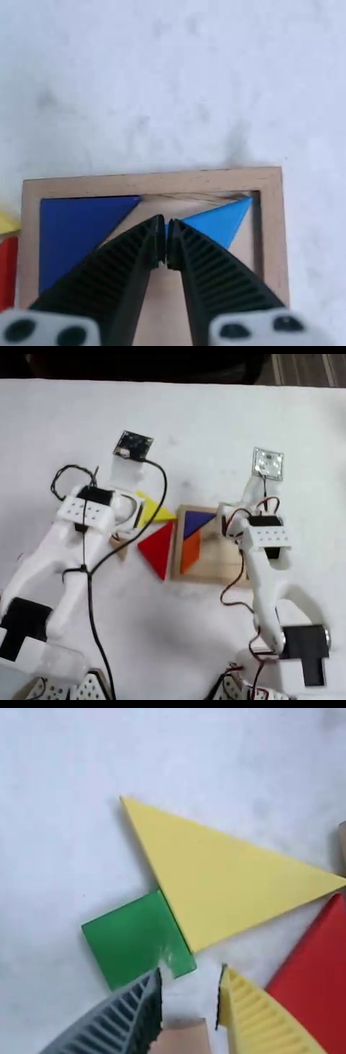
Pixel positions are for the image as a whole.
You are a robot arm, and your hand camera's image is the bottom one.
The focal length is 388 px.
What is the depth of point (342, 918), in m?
0.154
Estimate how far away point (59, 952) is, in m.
0.166
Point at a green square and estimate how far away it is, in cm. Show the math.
Pixel: (137, 939)
Edge pixels: (99, 966), (178, 927)
Size in pixels = sqrt((178 - 99)**2 + (966 - 927)**2) = 88 px
Physical size ~ 3.6 cm
Distance from the camera = focal length * physical size / size in pixels = 388 * 3.6 / 88 = 15.9 cm
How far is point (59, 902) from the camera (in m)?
0.165
